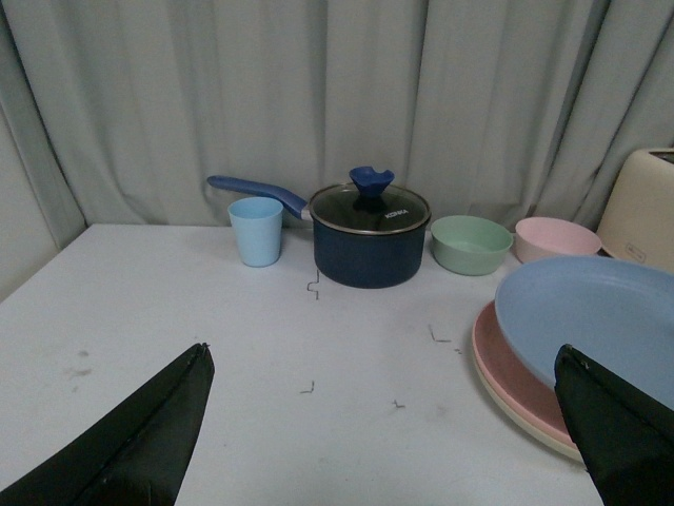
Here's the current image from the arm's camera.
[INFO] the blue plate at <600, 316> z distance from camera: 17.2in
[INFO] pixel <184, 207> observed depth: 27.2in
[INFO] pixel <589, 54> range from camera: 21.8in
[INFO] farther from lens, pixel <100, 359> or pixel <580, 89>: pixel <580, 89>
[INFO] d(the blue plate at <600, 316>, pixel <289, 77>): 18.9in
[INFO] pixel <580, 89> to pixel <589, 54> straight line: 1.7in
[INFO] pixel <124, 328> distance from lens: 19.7in
